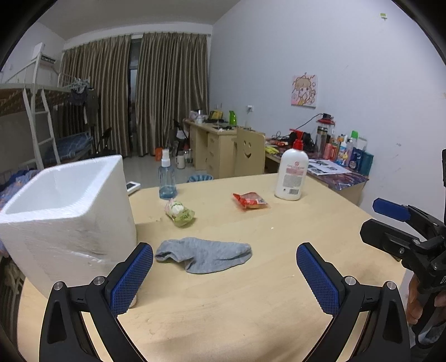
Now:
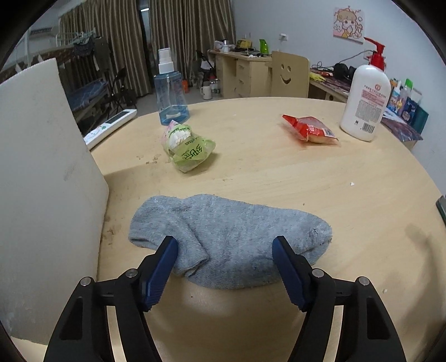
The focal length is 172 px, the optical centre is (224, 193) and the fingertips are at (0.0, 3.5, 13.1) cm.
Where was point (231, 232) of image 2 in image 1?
[204, 251]
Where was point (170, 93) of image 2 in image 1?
[167, 178]
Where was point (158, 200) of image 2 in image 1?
[169, 240]
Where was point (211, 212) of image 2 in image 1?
[194, 244]
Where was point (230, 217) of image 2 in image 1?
[203, 245]
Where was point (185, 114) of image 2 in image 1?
[175, 192]
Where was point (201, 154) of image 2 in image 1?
[189, 217]
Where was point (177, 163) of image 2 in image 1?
[175, 221]
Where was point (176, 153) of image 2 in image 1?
[177, 217]
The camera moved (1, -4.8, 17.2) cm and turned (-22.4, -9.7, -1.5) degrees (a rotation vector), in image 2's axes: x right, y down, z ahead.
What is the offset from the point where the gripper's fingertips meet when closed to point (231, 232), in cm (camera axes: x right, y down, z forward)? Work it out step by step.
Match in image 1: (204, 251)
Lens distortion: too large to triangulate
Depth by eye: about 12.7 cm
Right of the camera = (x - centre x) * depth / focal length = (231 - 224) * 12.7 / 172 = 0.5 cm
Down from the camera = (y - centre y) * depth / focal length = (232 - 193) * 12.7 / 172 = 2.9 cm
Offset = (right, down, depth) - fingertips = (0.5, 2.9, 12.7) - (0.0, 3.5, 13.1) = (0.5, -0.6, -0.4) cm
Between the fingers? yes
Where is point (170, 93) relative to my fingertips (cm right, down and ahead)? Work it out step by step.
Match in image 1: (167, 178)
Lens distortion: too large to triangulate
Depth by eye: about 21.7 cm
Right of the camera: about -8.1 cm
Down from the camera: about -15.0 cm
Offset = (right, down, depth) - fingertips = (-8.1, -15.0, 21.7) - (0.0, 3.5, 13.1) = (-8.1, -18.5, 8.6) cm
Between the fingers? no
